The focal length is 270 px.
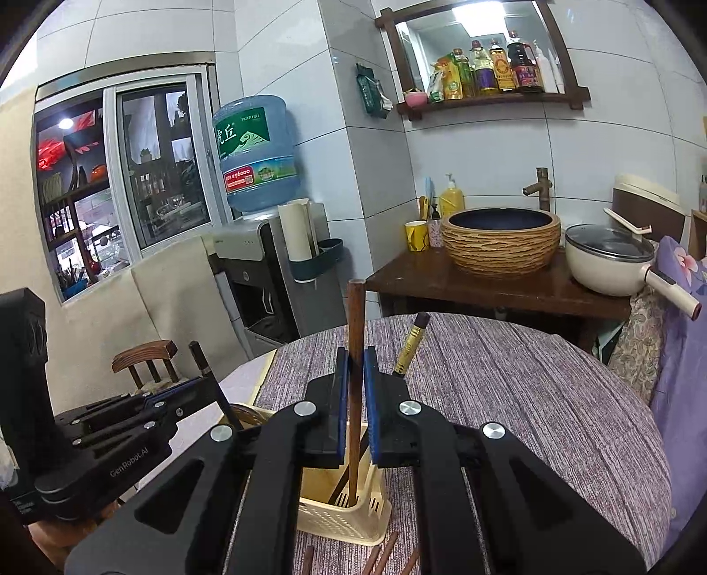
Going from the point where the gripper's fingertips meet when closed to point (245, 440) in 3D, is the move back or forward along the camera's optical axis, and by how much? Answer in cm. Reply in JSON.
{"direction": "back", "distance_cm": 6.6}

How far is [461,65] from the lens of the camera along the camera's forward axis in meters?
0.668

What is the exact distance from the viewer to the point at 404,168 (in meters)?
1.003

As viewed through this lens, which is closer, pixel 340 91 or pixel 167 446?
pixel 167 446

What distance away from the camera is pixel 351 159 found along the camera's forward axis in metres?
0.763

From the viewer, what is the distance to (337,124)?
731 millimetres

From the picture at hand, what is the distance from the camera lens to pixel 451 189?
94.4 cm

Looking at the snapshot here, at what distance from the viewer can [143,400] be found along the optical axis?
12.8 centimetres

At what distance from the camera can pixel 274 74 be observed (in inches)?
30.00

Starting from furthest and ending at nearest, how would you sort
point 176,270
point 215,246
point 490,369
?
point 215,246
point 176,270
point 490,369

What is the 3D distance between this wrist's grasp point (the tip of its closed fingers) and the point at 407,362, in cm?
4.7

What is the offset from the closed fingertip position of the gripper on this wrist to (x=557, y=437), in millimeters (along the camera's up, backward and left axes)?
(-157, -103, -258)

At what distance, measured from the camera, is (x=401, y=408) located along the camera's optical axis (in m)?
0.074

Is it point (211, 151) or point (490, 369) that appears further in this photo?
point (211, 151)

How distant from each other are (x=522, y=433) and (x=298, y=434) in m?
0.338

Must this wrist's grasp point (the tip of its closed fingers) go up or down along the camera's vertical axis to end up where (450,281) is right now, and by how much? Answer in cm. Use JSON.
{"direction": "up", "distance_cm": 4.7}

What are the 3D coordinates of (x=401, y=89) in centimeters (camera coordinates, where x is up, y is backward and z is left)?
(79.9, -88.7, -19.3)

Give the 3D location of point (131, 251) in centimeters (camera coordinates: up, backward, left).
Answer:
(11.5, -68.4, 75.1)

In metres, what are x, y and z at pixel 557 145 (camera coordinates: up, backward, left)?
(0.495, -0.663, -0.720)

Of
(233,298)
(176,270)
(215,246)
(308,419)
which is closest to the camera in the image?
(308,419)

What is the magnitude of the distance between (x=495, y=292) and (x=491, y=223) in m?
0.350

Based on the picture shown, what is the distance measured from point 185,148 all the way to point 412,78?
3.116 ft

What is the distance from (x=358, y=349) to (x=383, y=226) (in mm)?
840

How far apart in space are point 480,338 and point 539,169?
25.69 inches

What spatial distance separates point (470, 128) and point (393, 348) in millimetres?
868

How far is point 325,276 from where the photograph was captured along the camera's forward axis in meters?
0.933

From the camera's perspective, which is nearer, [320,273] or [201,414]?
[201,414]
